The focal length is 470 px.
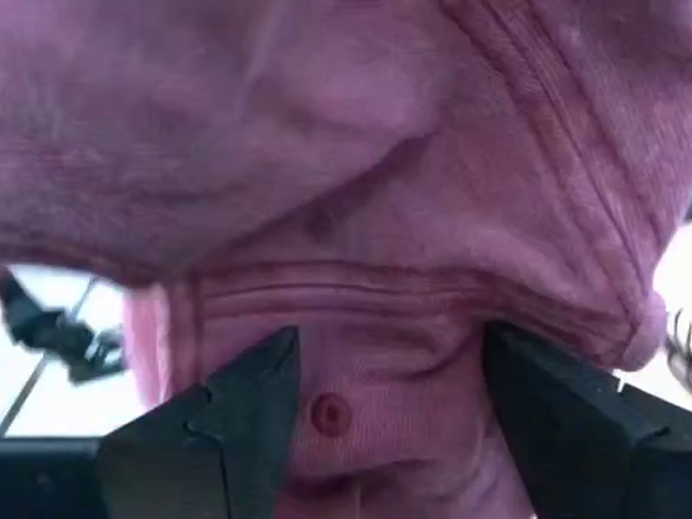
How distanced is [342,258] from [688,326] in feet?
1.819

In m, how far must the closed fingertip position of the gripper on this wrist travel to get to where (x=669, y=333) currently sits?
0.523

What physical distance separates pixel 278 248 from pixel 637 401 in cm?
7.0

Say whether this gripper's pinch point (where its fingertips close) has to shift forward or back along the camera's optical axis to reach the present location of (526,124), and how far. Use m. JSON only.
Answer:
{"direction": "back", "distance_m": 0.020}

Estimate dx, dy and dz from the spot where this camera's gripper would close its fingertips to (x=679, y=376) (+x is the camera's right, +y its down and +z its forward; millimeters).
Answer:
(327, 99, 358)

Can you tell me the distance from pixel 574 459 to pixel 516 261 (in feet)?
0.121

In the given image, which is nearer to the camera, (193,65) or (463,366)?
(193,65)

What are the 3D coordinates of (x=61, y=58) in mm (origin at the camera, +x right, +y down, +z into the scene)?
(-47, -33, 77)

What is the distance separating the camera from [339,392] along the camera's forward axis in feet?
0.328

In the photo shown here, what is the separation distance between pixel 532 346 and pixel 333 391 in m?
0.042

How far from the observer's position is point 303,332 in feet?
0.335

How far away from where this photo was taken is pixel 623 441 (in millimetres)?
59

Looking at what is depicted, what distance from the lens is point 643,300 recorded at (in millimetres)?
94

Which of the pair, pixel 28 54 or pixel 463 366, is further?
pixel 463 366

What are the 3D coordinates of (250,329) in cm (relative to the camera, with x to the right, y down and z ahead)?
(-2.1, 1.5, 10.2)

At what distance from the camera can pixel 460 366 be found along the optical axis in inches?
4.07

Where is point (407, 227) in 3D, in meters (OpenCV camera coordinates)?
(0.013, -0.007, 0.098)

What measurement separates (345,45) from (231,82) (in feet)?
0.072

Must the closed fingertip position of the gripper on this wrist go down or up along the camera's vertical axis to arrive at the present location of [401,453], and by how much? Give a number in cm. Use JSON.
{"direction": "down", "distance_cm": 2.2}

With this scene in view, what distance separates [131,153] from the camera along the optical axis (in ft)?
0.274

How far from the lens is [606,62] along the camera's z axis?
0.277 ft

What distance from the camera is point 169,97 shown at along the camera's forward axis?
81 millimetres

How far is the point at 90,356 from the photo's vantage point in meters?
0.743

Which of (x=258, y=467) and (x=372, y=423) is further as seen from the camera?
(x=372, y=423)

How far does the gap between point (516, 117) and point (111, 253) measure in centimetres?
8.4
